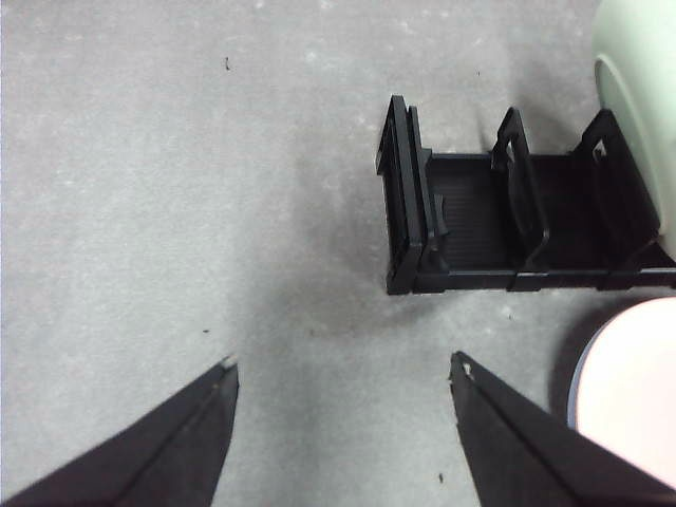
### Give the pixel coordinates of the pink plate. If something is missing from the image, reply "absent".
(634, 392)

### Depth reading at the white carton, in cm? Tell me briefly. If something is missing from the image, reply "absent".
absent

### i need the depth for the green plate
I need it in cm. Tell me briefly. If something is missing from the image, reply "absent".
27.0 centimetres or so.

